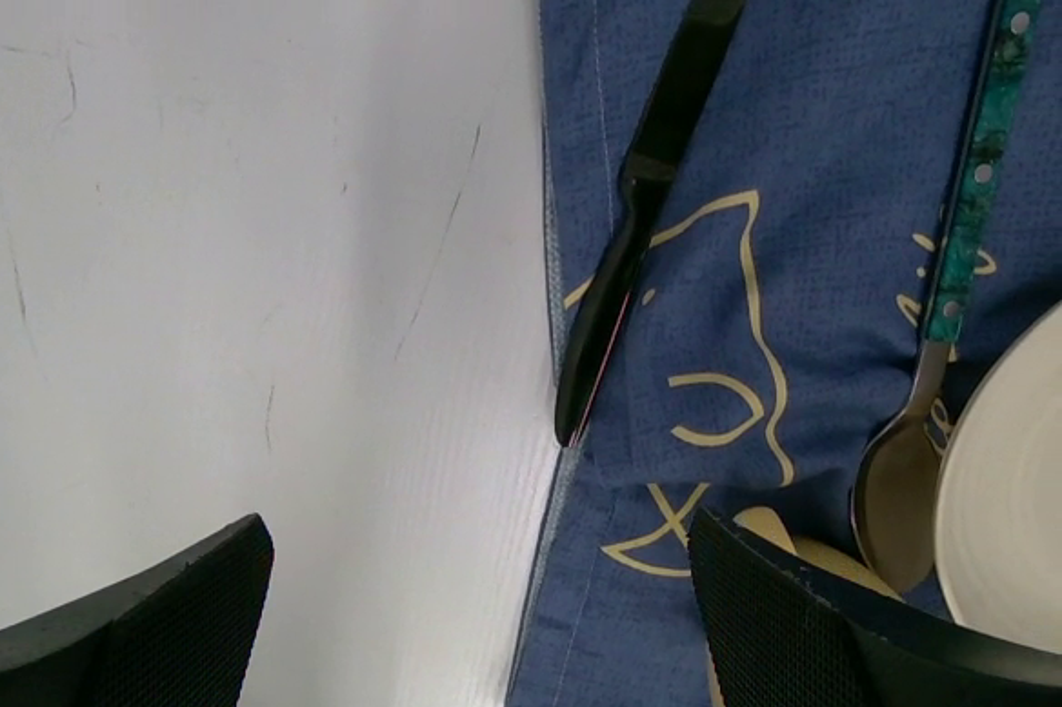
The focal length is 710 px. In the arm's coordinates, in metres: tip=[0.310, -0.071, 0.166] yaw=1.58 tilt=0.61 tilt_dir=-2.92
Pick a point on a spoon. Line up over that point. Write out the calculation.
Spoon: at (893, 491)
Where the gripper would land: (535, 377)
Gap right in the image ~ 0.143 m
Gap up in the image ~ -0.039 m
Image right, in the arm's axes = (cos(yaw), sin(yaw)) = (cos(1.58), sin(1.58)) = (-0.009, 1.000)
Image up, in the arm's axes = (-sin(yaw), cos(yaw)) = (-1.000, -0.009)
Move = gap right * image right + gap up * image up = 0.143 * (-0.009, 1.000) + (-0.039) * (-1.000, -0.009) = (0.038, 0.143) m
New position = tip + move = (0.310, -0.071) + (0.038, 0.143) = (0.348, 0.072) m
Distance to move = sqrt(0.038**2 + 0.143**2) = 0.148 m
Lined up before moving (within 0.02 m)? 0.148 >= 0.02, so no
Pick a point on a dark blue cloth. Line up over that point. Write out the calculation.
Dark blue cloth: at (761, 364)
Where the gripper would land: (535, 377)
Gap right in the image ~ 0.088 m
Gap up in the image ~ 0.009 m
Image right, in the arm's axes = (cos(yaw), sin(yaw)) = (cos(1.58), sin(1.58)) = (-0.009, 1.000)
Image up, in the arm's axes = (-sin(yaw), cos(yaw)) = (-1.000, -0.009)
Move = gap right * image right + gap up * image up = 0.088 * (-0.009, 1.000) + 0.009 * (-1.000, -0.009) = (-0.010, 0.088) m
New position = tip + move = (0.310, -0.071) + (-0.010, 0.088) = (0.300, 0.017) m
Distance to move = sqrt((-0.010)**2 + 0.088**2) = 0.089 m
Lined up before moving (within 0.02 m)? 0.089 >= 0.02, so no
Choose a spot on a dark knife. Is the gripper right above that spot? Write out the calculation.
Dark knife: at (701, 44)
Where the gripper would land: (535, 377)
Gap right in the image ~ 0.058 m
Gap up in the image ~ 0.122 m
Image right, in the arm's axes = (cos(yaw), sin(yaw)) = (cos(1.58), sin(1.58)) = (-0.009, 1.000)
Image up, in the arm's axes = (-sin(yaw), cos(yaw)) = (-1.000, -0.009)
Move = gap right * image right + gap up * image up = 0.058 * (-0.009, 1.000) + 0.122 * (-1.000, -0.009) = (-0.123, 0.057) m
New position = tip + move = (0.310, -0.071) + (-0.123, 0.057) = (0.187, -0.014) m
Distance to move = sqrt((-0.123)**2 + 0.057**2) = 0.136 m
Lined up (within 0.02 m)? 0.136 >= 0.02, so no
